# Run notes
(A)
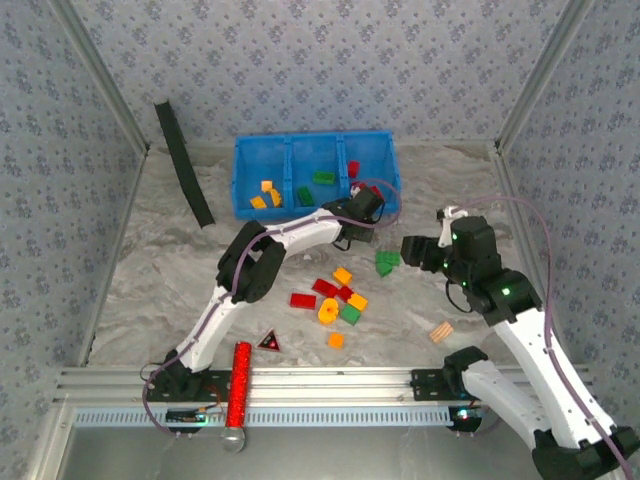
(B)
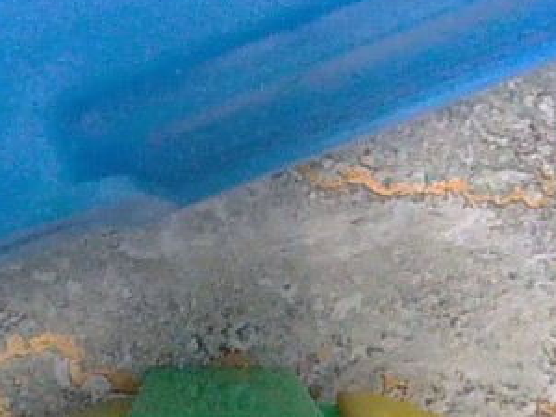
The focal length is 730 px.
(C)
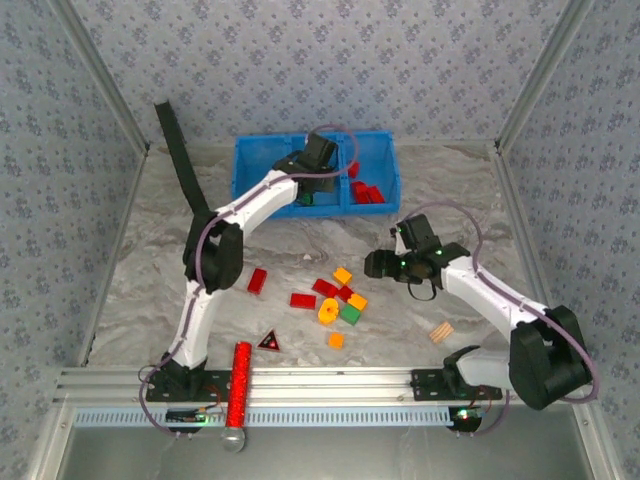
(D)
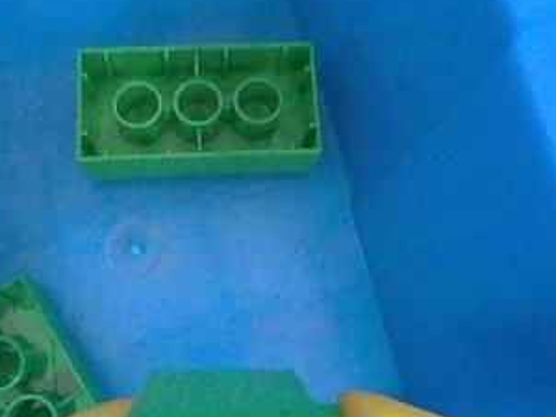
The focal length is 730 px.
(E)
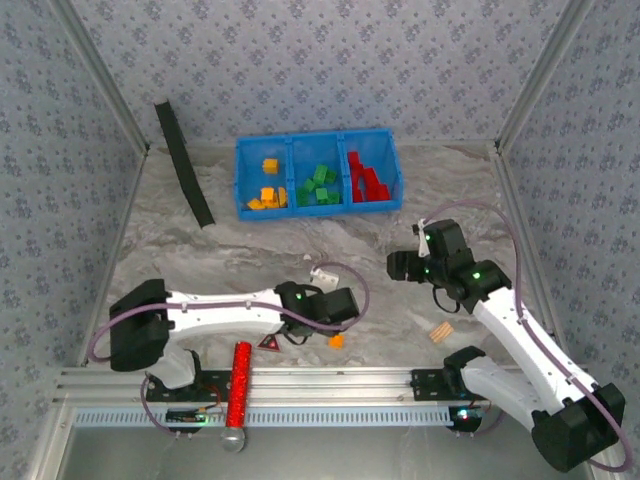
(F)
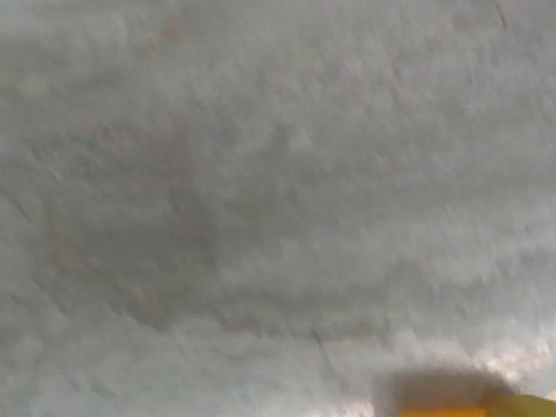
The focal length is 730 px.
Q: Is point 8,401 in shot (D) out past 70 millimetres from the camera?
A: yes
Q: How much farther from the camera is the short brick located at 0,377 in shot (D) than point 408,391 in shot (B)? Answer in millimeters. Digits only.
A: 75
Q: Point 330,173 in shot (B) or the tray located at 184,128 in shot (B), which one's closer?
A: tray located at 184,128 in shot (B)
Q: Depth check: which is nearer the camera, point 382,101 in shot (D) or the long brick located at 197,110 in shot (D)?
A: point 382,101 in shot (D)
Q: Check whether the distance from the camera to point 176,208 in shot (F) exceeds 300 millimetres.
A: no
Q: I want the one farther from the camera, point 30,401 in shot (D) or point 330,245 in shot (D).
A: point 330,245 in shot (D)
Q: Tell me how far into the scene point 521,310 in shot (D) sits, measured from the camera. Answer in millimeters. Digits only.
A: 129
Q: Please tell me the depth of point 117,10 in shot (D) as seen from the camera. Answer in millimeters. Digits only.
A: 217
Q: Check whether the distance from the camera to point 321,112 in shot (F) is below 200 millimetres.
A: yes
